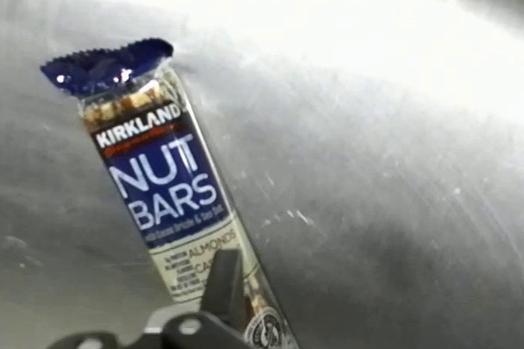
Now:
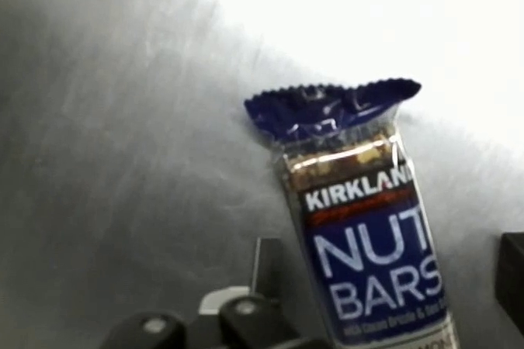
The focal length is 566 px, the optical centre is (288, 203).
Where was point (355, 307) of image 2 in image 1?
[148, 219]
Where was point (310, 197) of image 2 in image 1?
[100, 137]
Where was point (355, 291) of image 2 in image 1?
[146, 207]
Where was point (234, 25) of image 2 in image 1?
[36, 6]
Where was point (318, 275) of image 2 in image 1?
[121, 198]
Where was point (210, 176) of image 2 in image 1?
[37, 129]
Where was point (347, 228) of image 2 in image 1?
[131, 158]
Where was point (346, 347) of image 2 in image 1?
[150, 250]
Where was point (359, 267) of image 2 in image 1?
[145, 187]
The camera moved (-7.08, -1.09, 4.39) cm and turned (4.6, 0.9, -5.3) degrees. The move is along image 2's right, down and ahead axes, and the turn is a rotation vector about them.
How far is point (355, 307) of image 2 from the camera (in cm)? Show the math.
Same point in image 1: (148, 219)
Lens distortion: small
With the camera's turn undone = (148, 219) rotated by (-4.6, -0.9, 5.3) degrees = (135, 251)
Shift in x = 135 - 355 = -220 px
Pixels from centre = 135 - 288 = -153 px
Depth = (focal length · move right - pixels from centre · move ahead) / shift = (566 · (-7.08) - (-153) · 4.39) / (-220) = (-4007.28 - (-671.67)) / (-220) = -3335.61 / (-220) = 15.2 cm
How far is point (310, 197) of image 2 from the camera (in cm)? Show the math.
Same point in image 1: (100, 137)
Lens distortion: small
With the camera's turn undone = (100, 137) rotated by (-4.6, -0.9, 5.3) degrees = (96, 165)
Shift in x = 96 - 310 = -214 px
Pixels from centre = 96 - 288 = -192 px
Depth = (focal length · move right - pixels from centre · move ahead) / shift = (566 · (-7.08) - (-192) · 4.39) / (-214) = (-4007.28 - (-842.88)) / (-214) = -3164.4 / (-214) = 14.8 cm
